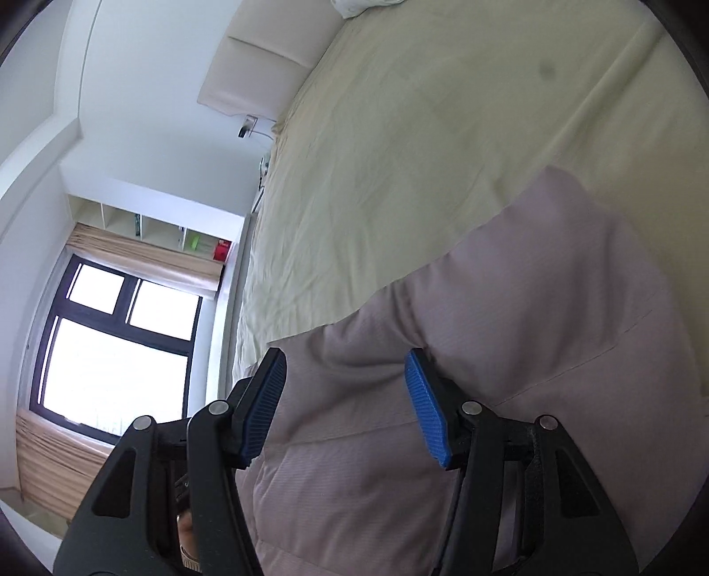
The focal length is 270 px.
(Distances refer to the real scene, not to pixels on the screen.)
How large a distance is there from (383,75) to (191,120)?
5.804ft

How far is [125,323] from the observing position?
6.077ft

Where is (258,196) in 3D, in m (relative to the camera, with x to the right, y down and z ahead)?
(-0.615, -0.627, 1.770)

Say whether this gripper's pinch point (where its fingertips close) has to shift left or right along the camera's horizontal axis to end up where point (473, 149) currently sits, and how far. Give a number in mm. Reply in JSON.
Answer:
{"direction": "right", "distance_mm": 96}

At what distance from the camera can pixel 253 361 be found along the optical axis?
524 mm

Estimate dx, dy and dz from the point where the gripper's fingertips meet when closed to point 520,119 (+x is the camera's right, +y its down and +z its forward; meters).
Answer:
(0.121, -0.155, 0.011)

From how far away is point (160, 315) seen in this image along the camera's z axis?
209.4 cm

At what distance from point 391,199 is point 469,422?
23.0 centimetres

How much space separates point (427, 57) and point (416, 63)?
0.025 metres

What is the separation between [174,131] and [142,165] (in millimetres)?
346

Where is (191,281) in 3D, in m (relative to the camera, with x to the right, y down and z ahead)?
(-1.385, -0.046, 2.177)

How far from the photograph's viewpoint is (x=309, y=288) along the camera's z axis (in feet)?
1.254

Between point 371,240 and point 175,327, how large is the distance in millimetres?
2484

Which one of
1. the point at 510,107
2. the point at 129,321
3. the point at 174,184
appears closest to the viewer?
the point at 510,107

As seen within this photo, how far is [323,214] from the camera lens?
16.34 inches

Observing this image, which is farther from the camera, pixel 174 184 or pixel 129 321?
pixel 129 321

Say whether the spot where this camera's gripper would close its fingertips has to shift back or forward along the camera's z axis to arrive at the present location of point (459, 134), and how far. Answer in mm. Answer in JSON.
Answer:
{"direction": "forward", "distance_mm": 65}

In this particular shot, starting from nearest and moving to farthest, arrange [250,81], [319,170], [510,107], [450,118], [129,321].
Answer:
[510,107] → [450,118] → [319,170] → [250,81] → [129,321]

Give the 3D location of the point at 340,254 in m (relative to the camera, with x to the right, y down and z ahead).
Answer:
(-0.009, -0.038, 0.329)

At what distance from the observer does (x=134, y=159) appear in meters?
1.426

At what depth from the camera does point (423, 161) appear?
0.230 metres

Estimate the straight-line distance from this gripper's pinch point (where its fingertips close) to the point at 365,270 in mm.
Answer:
151

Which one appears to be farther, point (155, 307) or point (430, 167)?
point (155, 307)

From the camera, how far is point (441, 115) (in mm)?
220

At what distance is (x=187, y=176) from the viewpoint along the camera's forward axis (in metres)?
1.679

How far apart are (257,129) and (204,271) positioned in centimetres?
132.2

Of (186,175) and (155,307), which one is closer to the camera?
(186,175)
